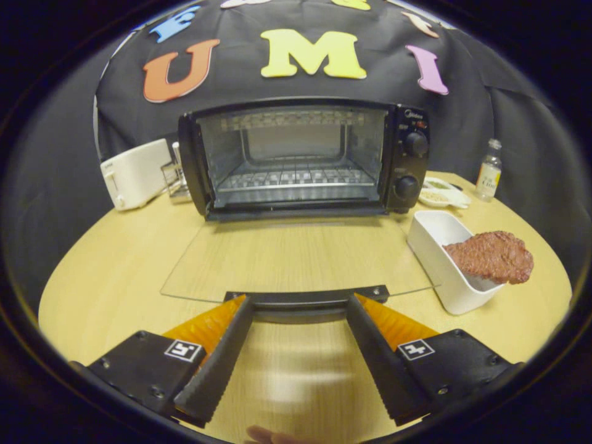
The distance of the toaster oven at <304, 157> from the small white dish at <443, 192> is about 329 mm.
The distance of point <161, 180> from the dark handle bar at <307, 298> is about 530 mm.
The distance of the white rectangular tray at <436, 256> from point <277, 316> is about 171 mm.
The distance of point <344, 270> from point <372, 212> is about 115 mm.
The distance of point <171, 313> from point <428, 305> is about 262 mm.
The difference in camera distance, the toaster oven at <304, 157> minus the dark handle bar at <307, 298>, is 286 mm.
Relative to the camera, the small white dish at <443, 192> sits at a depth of 340 mm.
